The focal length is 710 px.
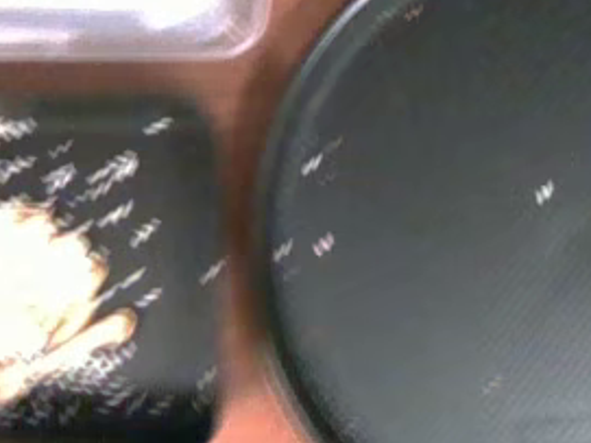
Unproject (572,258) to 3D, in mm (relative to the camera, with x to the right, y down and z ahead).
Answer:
(154, 21, 385)

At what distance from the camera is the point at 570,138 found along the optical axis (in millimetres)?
386

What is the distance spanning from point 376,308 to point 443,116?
113 millimetres

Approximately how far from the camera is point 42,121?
0.41 meters

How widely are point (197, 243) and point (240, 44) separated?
0.374ft

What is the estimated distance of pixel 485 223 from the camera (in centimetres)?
38.9

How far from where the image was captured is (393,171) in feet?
1.29

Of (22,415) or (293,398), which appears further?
(22,415)

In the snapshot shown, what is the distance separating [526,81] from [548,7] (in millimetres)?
43

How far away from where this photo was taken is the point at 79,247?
408 millimetres

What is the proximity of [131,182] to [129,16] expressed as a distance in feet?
0.35

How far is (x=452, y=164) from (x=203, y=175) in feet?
0.46

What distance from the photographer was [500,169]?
38.9cm

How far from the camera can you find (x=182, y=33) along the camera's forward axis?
1.302 ft

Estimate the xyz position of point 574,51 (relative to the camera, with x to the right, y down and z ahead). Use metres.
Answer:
(0.155, -0.095, 0.385)

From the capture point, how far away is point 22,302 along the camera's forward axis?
1.346ft

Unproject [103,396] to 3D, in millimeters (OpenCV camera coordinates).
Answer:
(-108, 99, 406)

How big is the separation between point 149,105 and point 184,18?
5.2 centimetres

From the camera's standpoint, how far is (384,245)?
1.288 ft

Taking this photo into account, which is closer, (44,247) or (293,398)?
(293,398)
